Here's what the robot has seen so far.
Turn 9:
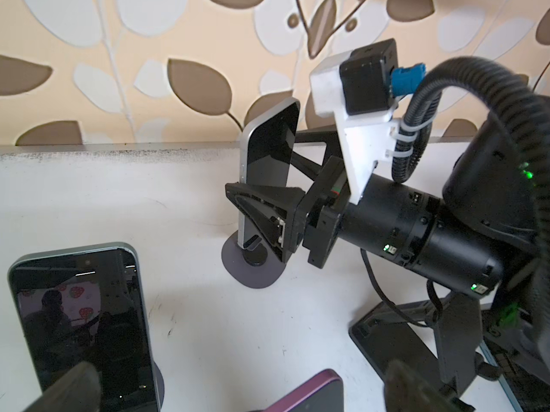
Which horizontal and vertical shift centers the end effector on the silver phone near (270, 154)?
Right by 2.8 cm / up by 1.8 cm
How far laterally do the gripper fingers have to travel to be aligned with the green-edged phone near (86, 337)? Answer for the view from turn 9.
Left by 10.0 cm
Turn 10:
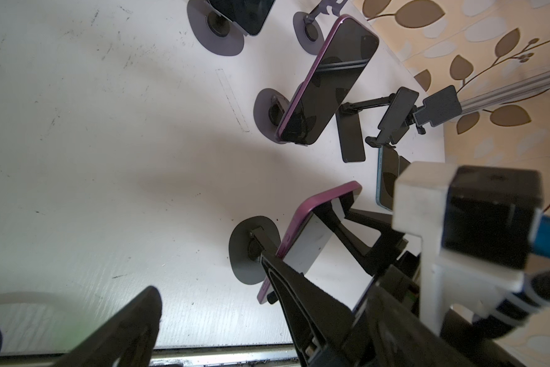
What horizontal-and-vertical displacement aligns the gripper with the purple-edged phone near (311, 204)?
Right by 3.3 cm / up by 1.1 cm
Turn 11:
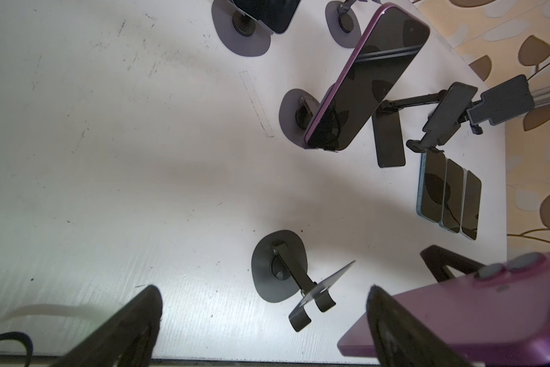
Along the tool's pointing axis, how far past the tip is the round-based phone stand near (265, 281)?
12.0 cm
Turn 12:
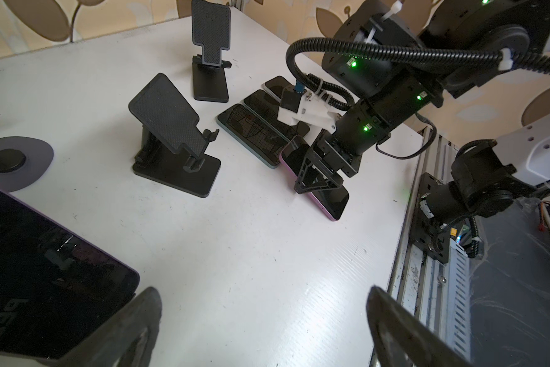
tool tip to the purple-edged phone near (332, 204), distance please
29.1 cm
